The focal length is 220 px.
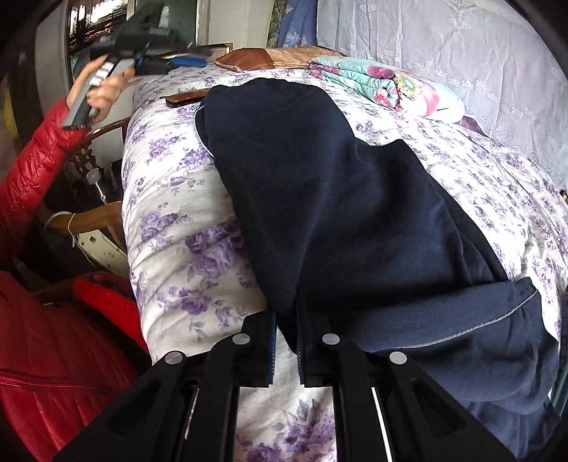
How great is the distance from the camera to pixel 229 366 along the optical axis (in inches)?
2.43

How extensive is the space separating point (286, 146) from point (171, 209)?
0.398ft

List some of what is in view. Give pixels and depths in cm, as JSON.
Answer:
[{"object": "folded teal blanket", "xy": [383, 89], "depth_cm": 41.6}, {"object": "navy pants", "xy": [337, 199], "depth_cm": 17.6}]

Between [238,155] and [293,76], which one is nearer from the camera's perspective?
[238,155]

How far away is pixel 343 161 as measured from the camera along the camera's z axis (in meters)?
0.204

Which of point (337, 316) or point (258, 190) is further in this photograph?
point (258, 190)

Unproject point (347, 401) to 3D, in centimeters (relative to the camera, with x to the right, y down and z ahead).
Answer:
(1.8, 4.5, 4.8)

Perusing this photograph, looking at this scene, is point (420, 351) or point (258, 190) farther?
point (258, 190)

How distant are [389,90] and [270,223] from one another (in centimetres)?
52.5

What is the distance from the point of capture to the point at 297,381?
0.103 meters

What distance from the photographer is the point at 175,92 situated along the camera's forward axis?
366 millimetres

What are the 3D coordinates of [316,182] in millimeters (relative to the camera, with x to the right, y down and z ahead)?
(25, -48, 171)

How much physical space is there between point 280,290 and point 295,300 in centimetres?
1.1

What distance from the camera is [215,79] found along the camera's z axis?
414 mm

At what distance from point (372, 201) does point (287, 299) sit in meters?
0.116

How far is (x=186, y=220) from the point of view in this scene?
168 millimetres

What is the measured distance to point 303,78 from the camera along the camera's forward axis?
21.35 inches

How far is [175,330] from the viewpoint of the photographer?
11.1 centimetres
